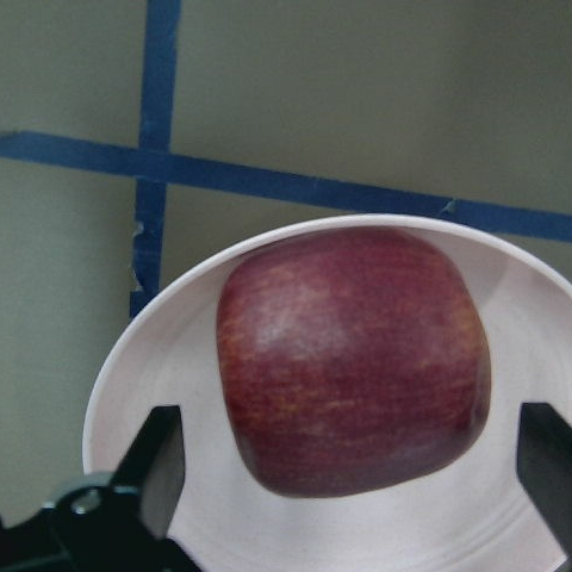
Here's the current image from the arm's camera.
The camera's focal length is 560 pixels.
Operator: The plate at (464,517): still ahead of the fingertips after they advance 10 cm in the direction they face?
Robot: no
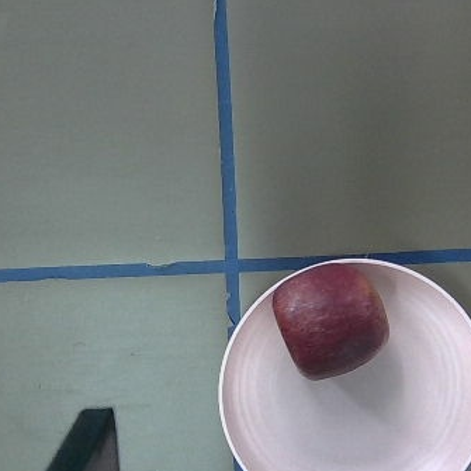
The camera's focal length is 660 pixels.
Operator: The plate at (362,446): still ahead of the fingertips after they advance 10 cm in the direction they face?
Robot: yes
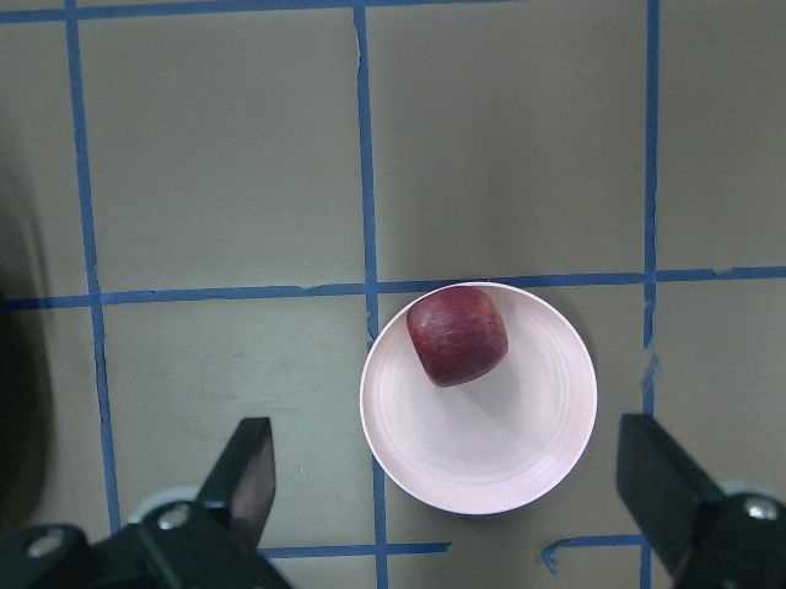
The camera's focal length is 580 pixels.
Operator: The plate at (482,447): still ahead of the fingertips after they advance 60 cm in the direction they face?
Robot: no
